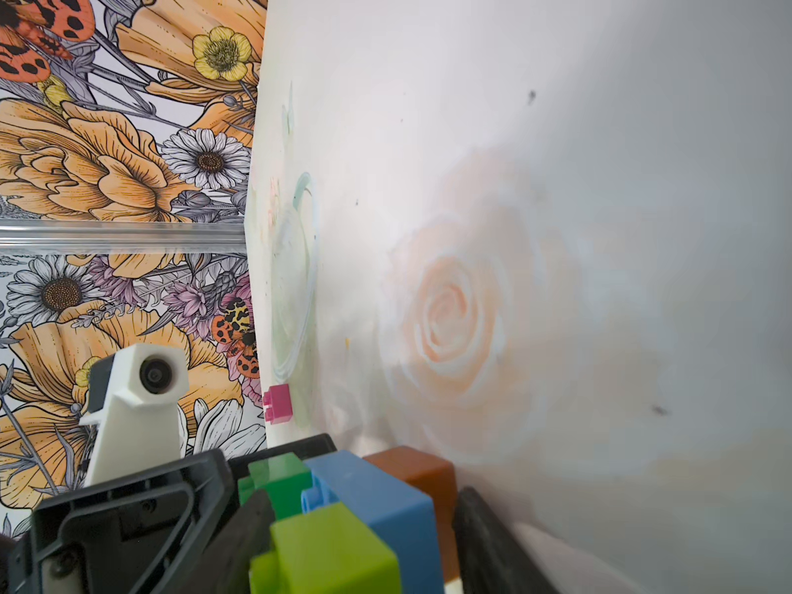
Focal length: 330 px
* **forward gripper travel left to the pink brick near <277, 404>:** 0.20 m
* **closest to fingertips between the lime brick near <328, 550> and the light blue bar:** the light blue bar
